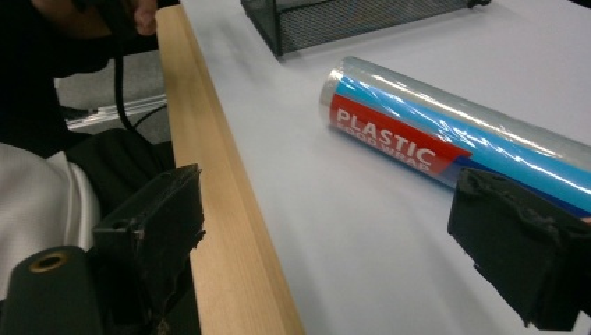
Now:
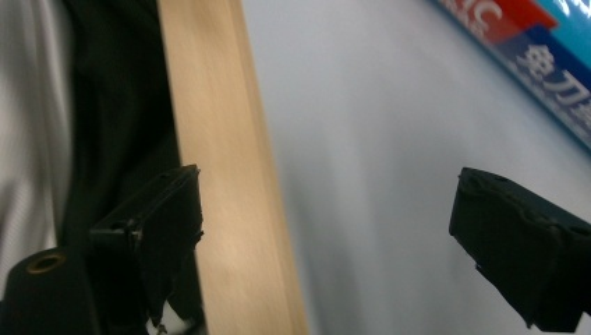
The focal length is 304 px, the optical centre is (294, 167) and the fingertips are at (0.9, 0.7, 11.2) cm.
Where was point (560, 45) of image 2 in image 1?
[480, 164]
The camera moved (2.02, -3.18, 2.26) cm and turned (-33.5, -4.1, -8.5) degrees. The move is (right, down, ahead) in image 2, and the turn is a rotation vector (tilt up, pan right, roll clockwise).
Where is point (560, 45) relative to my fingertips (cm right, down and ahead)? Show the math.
Match in image 1: (480, 164)
Lens distortion: small
Without the rotation = (480, 164) rotated by (33.5, 4.1, 8.5) degrees = (562, -3)
Parallax in y = -3 - 45 = -48 px
Pixels from centre = -3 - 167 = -170 px
Depth = (focal length * move down - pixels from centre * move ahead) / parallax = (304 * (-3.18) - (-170) * 2.26) / (-48) = (-966.72 - (-384.2)) / (-48) = -582.52 / (-48) = 12.1 cm
Right of the camera = (x - centre x) * depth / focal length = (560 - 294) * 12.1 / 304 = 10.6 cm
Down from the camera = (y - centre y) * depth / focal length = (45 - 167) * 12.1 / 304 = -4.9 cm
From the fingertips = (right, down, depth) - fingertips = (10.6, -4.9, 12.1) - (0.9, 0.7, 11.2) = (9.7, -5.6, 0.9) cm
Would closing now pinch that exact spot? no
